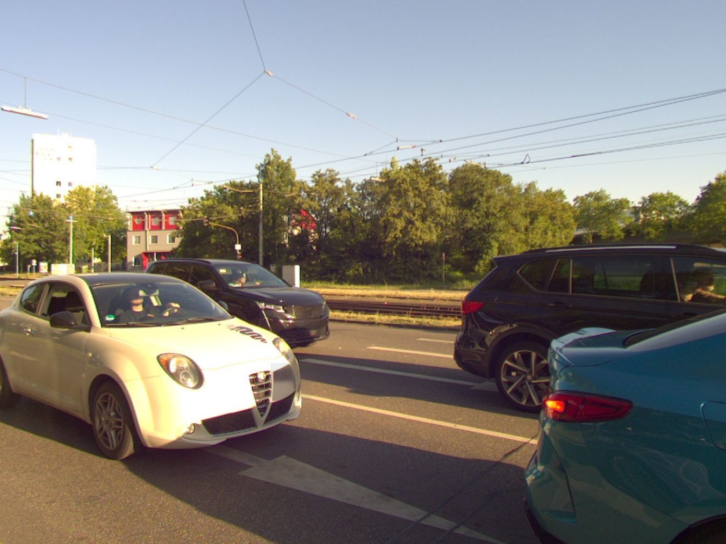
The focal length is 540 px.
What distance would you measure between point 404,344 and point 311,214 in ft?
152

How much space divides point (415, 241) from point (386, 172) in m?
8.21

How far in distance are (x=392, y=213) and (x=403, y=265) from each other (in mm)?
4789

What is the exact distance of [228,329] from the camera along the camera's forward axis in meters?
4.67

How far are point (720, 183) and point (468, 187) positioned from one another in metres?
46.4

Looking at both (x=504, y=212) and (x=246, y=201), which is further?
(x=246, y=201)

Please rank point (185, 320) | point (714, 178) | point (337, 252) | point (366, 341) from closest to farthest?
1. point (185, 320)
2. point (366, 341)
3. point (337, 252)
4. point (714, 178)

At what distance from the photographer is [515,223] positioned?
48.5 meters

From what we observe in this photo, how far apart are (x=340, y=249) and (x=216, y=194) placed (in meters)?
23.7

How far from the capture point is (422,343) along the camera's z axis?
10.9m

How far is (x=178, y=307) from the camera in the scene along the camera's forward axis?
6.05 m

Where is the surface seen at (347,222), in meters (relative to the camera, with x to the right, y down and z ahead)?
(-1.65, -5.07, 56.64)

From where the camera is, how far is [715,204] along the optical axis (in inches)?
2960

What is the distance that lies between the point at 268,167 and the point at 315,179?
7.41 m

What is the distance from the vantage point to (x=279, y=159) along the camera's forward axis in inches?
2394

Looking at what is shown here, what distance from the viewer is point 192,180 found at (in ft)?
84.0

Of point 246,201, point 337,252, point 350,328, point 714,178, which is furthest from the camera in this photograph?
point 714,178

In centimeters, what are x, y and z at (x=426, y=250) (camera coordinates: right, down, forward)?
(563, -187, 4822)

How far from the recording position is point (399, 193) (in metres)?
48.9

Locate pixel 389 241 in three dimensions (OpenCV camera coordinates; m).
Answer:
(2.25, -2.54, 46.82)

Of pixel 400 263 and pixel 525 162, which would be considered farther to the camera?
pixel 400 263

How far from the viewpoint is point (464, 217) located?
4713 cm

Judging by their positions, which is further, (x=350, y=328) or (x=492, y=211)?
(x=492, y=211)
